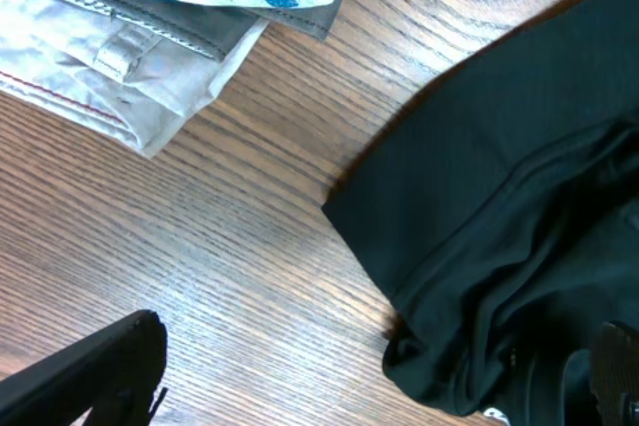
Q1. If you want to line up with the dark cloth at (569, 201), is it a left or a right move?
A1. Right

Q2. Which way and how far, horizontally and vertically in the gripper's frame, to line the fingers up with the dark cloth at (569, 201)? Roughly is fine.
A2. Right by 9 cm, then down by 3 cm

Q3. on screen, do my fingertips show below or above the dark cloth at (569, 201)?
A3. Below

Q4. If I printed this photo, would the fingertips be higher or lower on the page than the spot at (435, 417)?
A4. Higher

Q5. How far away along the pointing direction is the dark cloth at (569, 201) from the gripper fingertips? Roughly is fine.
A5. ~12 cm

